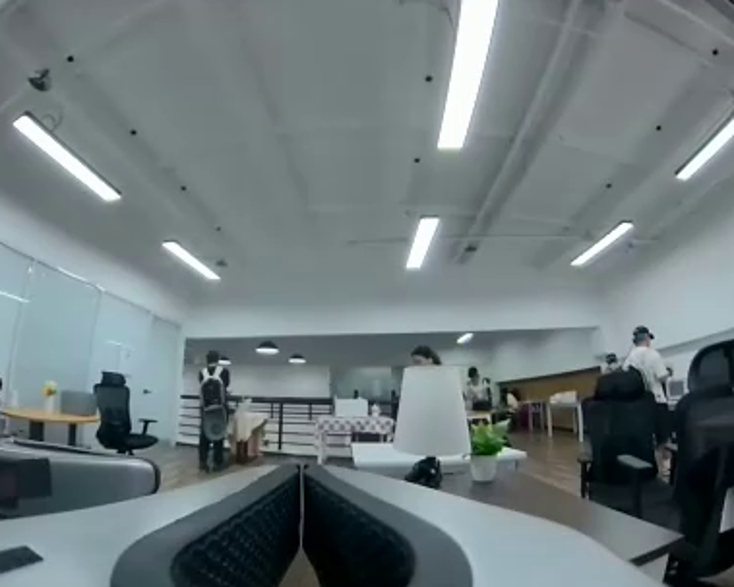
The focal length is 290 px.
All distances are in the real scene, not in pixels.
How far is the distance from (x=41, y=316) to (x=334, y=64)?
12.819 feet

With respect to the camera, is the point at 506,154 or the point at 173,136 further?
the point at 506,154

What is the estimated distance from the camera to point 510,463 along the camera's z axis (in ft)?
4.190

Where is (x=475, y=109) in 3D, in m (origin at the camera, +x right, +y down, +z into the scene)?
(1.056, -1.716, 2.532)

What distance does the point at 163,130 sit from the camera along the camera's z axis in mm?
2412

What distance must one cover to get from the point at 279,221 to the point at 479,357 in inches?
184.99

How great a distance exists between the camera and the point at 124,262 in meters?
3.399

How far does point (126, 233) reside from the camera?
3.425m

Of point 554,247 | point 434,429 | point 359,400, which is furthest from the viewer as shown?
point 554,247

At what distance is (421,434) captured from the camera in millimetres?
511

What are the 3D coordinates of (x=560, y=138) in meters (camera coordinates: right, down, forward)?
(2.020, -1.585, 2.672)

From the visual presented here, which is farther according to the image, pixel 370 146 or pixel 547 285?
pixel 547 285

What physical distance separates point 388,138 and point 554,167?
1.935m

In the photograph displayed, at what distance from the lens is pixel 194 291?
16.354 feet

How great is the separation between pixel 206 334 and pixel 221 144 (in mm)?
3357

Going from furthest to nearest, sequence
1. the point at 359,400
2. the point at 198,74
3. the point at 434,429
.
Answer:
1. the point at 359,400
2. the point at 198,74
3. the point at 434,429

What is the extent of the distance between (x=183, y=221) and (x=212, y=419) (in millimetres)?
2758

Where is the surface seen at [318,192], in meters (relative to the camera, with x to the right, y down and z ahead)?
(-0.592, -1.297, 3.635)

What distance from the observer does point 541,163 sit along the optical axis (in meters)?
3.042

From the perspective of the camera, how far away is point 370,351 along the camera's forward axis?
5.167 m

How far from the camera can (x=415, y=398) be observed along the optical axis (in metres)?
0.546

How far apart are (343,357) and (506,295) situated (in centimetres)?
297.8

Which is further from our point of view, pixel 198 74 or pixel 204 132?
pixel 204 132
